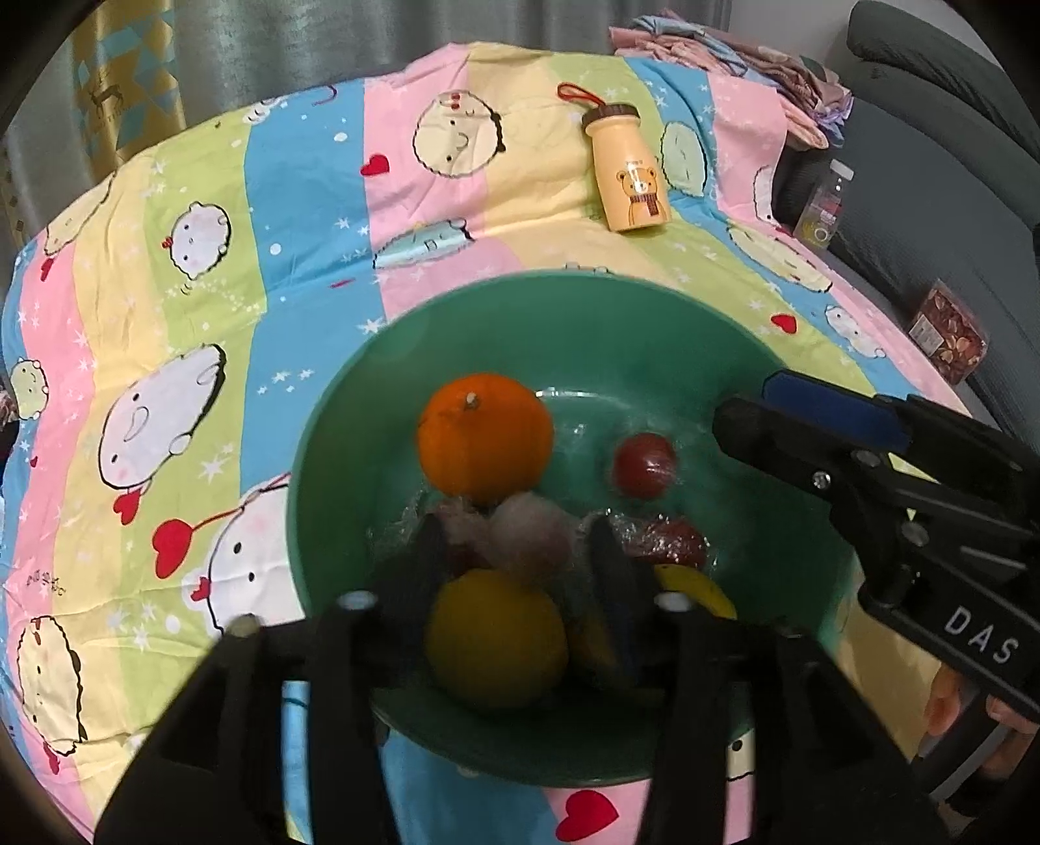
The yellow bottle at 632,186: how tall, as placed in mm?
123
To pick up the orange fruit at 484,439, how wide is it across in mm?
61
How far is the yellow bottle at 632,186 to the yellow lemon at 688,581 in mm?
354
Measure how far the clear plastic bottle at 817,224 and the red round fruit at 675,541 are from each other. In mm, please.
601
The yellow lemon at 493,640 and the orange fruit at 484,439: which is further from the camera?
orange fruit
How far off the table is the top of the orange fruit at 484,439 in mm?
49
